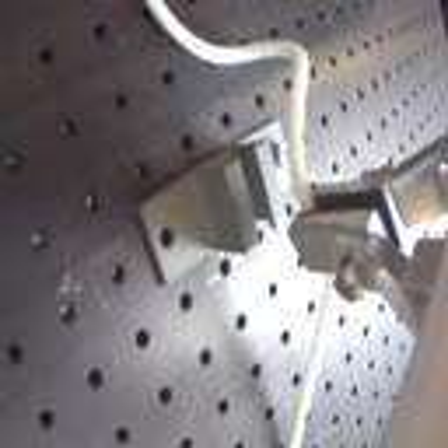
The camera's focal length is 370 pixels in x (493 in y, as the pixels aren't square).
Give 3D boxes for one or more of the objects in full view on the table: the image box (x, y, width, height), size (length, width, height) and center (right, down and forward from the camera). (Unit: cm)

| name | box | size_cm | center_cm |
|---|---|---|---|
| gray metal bracket | [140, 122, 147, 162] | [8.3, 2.9, 2.8] | [0.7, -1.0, 16.3] |

